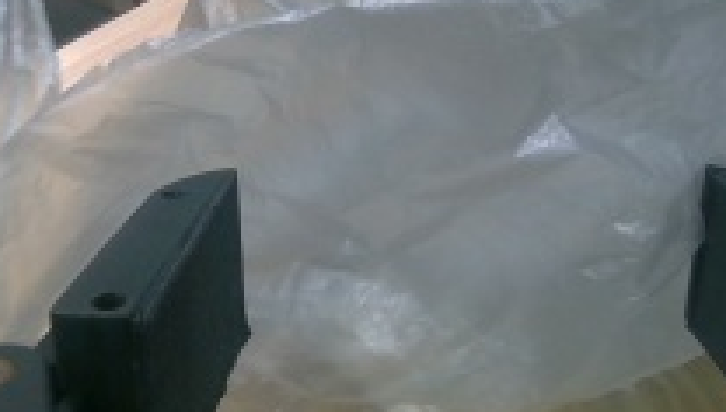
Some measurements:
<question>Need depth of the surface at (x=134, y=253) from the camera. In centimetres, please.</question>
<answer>Looks like 8.0 cm.</answer>
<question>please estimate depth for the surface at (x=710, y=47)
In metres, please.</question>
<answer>0.099 m from the camera.</answer>
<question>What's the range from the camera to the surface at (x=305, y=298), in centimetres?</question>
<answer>Maybe 12.5 cm.</answer>
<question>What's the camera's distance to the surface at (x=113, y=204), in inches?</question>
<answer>About 5.0 in from the camera.</answer>
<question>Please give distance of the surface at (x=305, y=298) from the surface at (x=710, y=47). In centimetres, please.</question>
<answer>About 7.1 cm apart.</answer>
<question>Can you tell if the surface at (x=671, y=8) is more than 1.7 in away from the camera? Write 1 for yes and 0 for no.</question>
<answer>1</answer>
